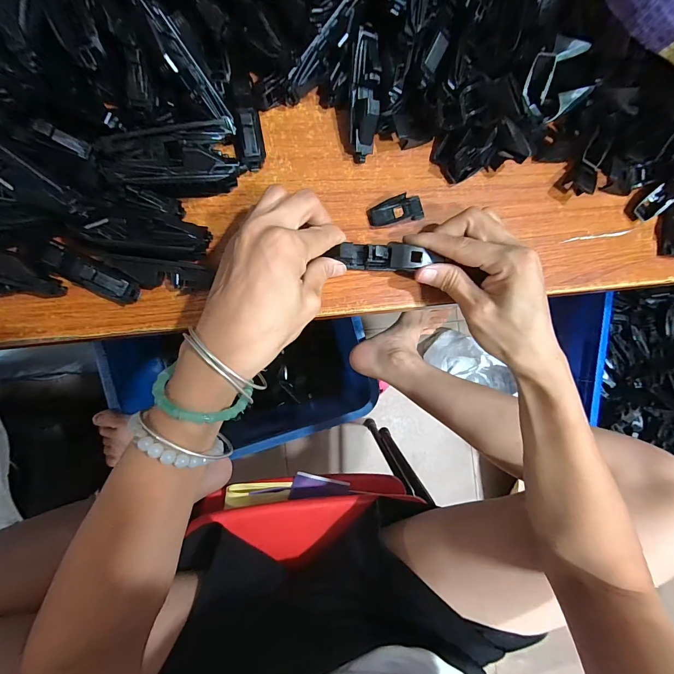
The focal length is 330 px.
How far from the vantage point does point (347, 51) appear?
0.743 ft

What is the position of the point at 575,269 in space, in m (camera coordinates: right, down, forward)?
(0.202, -0.057, 0.275)

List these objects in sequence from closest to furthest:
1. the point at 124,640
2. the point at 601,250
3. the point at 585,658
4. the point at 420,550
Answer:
the point at 124,640 < the point at 585,658 < the point at 601,250 < the point at 420,550

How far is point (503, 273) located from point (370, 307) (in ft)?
0.31

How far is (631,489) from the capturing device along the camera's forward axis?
11.83 inches

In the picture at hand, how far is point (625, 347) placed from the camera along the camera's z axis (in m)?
0.67

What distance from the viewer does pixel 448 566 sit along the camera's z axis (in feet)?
1.15

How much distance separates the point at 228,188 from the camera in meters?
0.23

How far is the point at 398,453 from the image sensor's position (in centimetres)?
66.1

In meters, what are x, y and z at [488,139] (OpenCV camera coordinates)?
(0.116, -0.152, 0.250)

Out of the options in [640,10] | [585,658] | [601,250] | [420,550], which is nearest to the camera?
[640,10]

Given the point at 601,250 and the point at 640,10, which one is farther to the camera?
the point at 601,250

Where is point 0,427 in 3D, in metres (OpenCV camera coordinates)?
(-0.467, 0.126, 0.452)

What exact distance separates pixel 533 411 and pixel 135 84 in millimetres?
342

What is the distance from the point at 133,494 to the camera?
0.19 metres

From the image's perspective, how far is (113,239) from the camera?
0.661 feet

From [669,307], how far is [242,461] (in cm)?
97.8

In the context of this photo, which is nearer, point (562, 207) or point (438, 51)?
point (438, 51)

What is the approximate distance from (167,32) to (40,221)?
13.3 cm

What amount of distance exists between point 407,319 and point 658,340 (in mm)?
577

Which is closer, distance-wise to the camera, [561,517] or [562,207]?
[561,517]

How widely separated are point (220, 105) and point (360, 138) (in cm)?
9.7

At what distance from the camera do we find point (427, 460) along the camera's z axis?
876 mm
